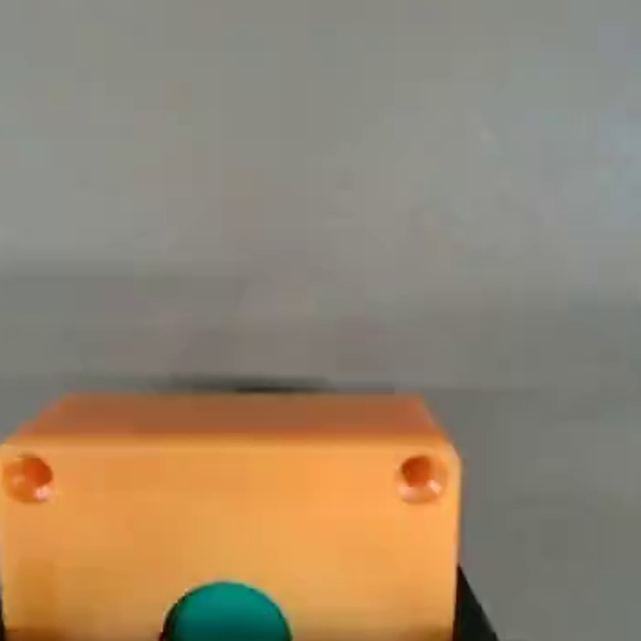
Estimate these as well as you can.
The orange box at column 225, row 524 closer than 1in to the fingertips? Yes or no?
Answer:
No
